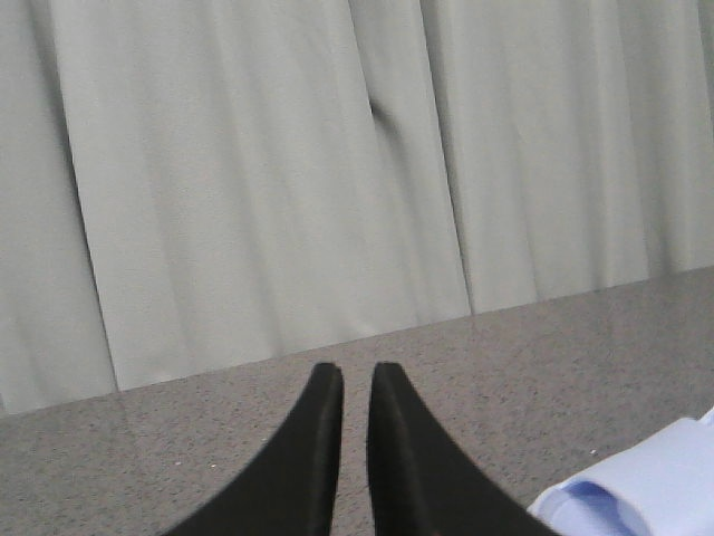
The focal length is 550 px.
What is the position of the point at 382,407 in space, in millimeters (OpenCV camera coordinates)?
(4, 27, 93)

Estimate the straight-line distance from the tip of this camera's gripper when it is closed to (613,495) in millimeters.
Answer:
219

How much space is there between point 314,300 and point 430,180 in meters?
0.205

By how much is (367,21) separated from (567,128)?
0.293 meters

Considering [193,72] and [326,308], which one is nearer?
[193,72]

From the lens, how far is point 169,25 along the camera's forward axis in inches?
22.85

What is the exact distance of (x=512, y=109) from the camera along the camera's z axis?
70.5 centimetres

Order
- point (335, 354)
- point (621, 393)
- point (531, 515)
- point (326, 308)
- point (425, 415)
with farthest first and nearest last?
point (326, 308) > point (335, 354) > point (621, 393) > point (425, 415) > point (531, 515)

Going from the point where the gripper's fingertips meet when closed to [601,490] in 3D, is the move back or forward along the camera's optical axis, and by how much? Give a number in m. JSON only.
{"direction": "forward", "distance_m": 0.159}

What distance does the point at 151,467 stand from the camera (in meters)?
0.462

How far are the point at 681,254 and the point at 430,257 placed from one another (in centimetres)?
36.4

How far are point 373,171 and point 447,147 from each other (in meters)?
0.100

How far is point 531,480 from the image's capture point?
0.378m

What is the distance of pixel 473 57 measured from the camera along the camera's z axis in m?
0.649

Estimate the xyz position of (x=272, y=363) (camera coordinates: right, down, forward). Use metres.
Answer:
(-0.098, 0.136, 0.637)

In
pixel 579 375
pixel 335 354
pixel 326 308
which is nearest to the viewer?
pixel 579 375

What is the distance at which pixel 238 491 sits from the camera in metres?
0.068

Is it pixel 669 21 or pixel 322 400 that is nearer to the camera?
pixel 322 400

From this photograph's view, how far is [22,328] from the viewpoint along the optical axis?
594mm

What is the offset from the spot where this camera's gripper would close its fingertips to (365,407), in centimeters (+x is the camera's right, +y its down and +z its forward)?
(0.8, 11.6, 39.3)

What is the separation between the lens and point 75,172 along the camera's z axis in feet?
1.914

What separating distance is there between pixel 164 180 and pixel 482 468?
42.4cm

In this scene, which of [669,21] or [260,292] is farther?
[669,21]

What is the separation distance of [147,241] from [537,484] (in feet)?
1.449

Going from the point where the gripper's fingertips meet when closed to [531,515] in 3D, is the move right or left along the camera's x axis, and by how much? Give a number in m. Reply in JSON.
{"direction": "right", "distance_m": 0.021}

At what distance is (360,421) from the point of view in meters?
0.487

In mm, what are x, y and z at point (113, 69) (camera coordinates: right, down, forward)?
(-248, -178, 562)
